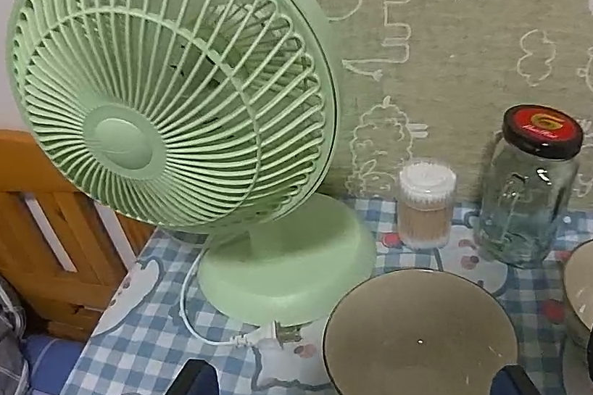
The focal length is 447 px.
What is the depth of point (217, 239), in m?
0.424
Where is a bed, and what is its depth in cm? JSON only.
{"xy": [54, 371], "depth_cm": 66.1}
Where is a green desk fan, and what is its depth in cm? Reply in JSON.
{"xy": [173, 84], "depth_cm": 17.8}
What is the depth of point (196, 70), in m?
0.173
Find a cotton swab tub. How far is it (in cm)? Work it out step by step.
Pixel: (424, 207)
Edge pixels: (427, 160), (427, 248)
Span in the image = 248 − 160 = 88 px
Physical span ≈ 8.4 cm
Distance = focal length × physical span / span in the image = 447 × 8.4 / 88 = 42.7 cm
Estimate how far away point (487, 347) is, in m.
0.290
